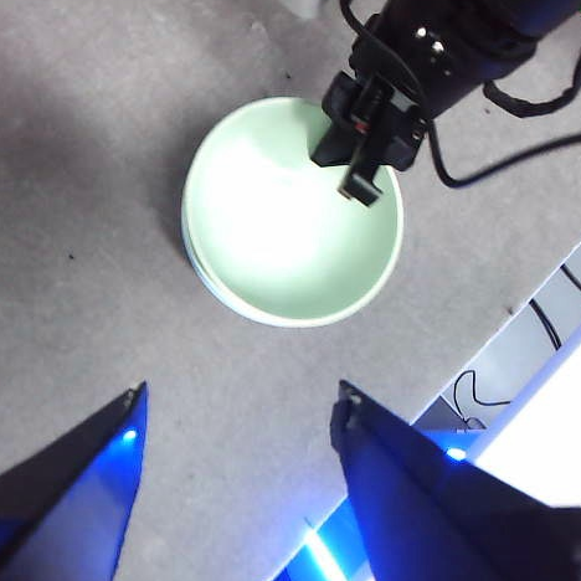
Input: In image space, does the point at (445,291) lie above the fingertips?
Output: yes
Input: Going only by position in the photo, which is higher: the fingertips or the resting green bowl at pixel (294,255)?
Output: the resting green bowl at pixel (294,255)
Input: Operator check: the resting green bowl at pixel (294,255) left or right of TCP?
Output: right
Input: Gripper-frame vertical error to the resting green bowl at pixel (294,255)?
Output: down 5.1 cm
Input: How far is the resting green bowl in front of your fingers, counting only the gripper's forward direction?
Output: 28.2 cm
